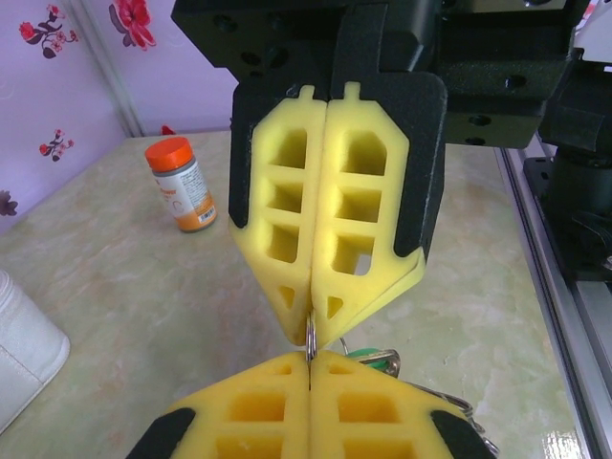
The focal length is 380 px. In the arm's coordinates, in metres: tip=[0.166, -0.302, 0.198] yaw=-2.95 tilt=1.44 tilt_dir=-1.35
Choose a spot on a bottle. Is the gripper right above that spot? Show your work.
Bottle: pixel (170, 160)
Spot straight below the gripper: (310, 346)
Gap right in the picture ≈ -0.177 m
Gap up in the picture ≈ 0.321 m
Picture right, in the arm's axes = (cos(yaw), sin(yaw)) = (cos(-2.95), sin(-2.95)) = (-0.982, -0.190)
Picture up, in the arm's axes = (-sin(yaw), cos(yaw)) = (0.190, -0.982)
Move = gap right * picture right + gap up * picture up = -0.177 * (-0.982, -0.190) + 0.321 * (0.190, -0.982) = (0.235, -0.282) m
New position = tip + move = (0.166, -0.302) + (0.235, -0.282) = (0.401, -0.584) m
Length of the move = sqrt(0.235^2 + (-0.282)^2) = 0.367 m
Lined up (within 0.02 m)? 0.367 >= 0.02, so no
